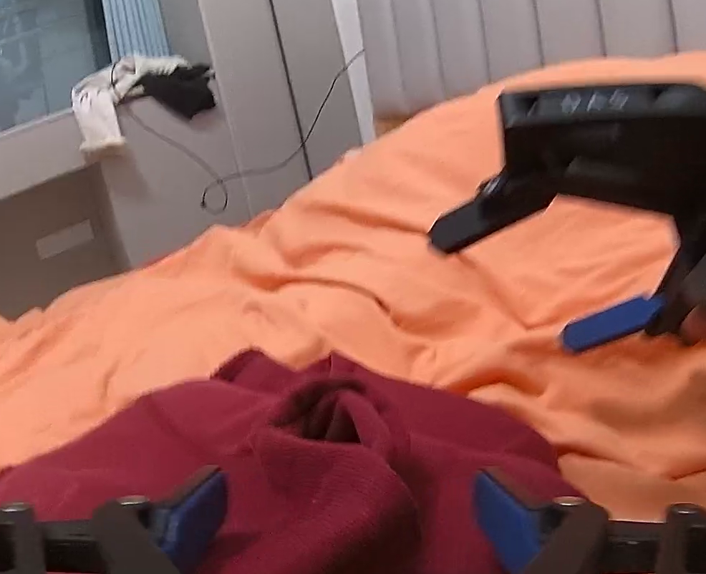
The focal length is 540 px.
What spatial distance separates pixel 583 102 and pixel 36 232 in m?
2.275

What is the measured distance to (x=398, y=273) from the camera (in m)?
0.443

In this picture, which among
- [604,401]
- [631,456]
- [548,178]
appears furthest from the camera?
[604,401]

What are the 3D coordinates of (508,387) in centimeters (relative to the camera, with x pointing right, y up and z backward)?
(9.4, -5.9, -31.0)

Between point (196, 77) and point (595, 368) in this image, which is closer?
point (595, 368)

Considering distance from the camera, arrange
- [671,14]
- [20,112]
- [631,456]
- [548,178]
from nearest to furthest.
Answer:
[548,178] → [631,456] → [671,14] → [20,112]

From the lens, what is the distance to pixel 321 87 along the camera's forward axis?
6.442 ft

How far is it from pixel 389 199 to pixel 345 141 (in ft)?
5.117

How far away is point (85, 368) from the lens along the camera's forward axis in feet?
1.491

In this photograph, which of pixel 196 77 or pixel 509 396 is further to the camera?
pixel 196 77

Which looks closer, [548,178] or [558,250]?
[548,178]

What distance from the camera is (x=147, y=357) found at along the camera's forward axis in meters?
0.449

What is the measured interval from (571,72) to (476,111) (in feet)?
0.430

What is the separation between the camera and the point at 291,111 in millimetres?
1922

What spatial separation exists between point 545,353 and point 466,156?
306mm

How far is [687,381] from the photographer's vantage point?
0.262 metres

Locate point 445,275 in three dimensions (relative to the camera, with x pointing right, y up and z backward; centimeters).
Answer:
(7.7, 1.0, -44.7)

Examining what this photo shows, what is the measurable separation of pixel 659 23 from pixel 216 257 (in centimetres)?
86.3

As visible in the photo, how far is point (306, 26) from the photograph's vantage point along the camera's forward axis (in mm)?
1889

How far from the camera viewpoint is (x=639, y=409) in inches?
10.38

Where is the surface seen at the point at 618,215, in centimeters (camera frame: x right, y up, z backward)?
(23.7, 7.0, -44.0)

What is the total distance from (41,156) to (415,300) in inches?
61.36

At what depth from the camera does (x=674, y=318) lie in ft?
0.761
